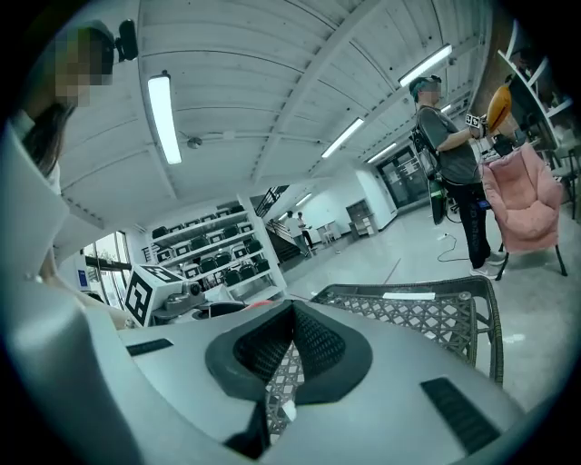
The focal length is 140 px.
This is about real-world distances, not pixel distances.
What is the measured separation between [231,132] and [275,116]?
34.33 inches

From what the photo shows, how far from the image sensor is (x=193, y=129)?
1.487m

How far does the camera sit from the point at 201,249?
2.216m

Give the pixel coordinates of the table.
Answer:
(417,309)

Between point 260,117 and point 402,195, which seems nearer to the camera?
point 260,117

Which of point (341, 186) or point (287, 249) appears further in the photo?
point (287, 249)

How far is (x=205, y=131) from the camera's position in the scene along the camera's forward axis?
1629 mm

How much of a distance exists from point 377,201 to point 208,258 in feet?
17.873

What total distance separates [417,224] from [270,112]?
13.821 feet

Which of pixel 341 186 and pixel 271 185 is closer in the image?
pixel 271 185

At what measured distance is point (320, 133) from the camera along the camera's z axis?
2783 millimetres

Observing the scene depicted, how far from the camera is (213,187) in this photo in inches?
118.27

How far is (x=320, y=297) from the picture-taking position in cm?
59.9

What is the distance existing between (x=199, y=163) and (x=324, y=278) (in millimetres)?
3393

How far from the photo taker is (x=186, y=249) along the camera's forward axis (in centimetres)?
208.4

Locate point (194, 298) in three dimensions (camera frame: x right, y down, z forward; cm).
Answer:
(-14.1, 9.4, 16.1)

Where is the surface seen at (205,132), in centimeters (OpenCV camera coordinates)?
(-136.3, -158.1, 164.7)

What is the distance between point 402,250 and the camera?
209.6 cm
